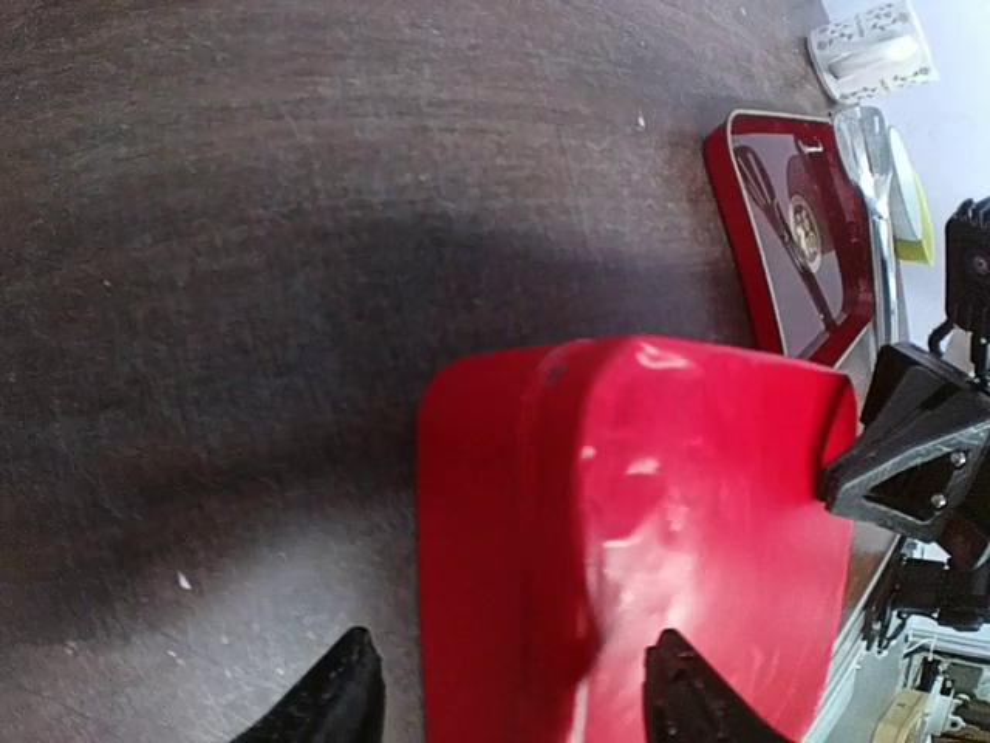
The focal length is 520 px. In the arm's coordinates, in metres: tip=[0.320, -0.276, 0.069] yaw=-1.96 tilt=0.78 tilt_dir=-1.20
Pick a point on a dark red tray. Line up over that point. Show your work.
Dark red tray: pixel (826, 263)
Going straight down, the gripper lands at: (389, 580)
Error right in the image ~ 0.331 m
Error up in the image ~ 0.167 m
Image right, in the arm's axes = (cos(yaw), sin(yaw)) = (cos(-1.96), sin(-1.96)) = (-0.379, -0.925)
Image up, in the arm's axes = (-sin(yaw), cos(yaw)) = (0.925, -0.379)
Move = error right * image right + error up * image up = 0.331 * (-0.379, -0.925) + 0.167 * (0.925, -0.379) = (0.029, -0.369) m
Target = tip + move = (0.320, -0.276) + (0.029, -0.369) = (0.349, -0.645) m
Distance to move = sqrt(0.029**2 + (-0.369)**2) = 0.370 m
Lined up to begin with (within 0.02 m)? 0.370 >= 0.02, so no
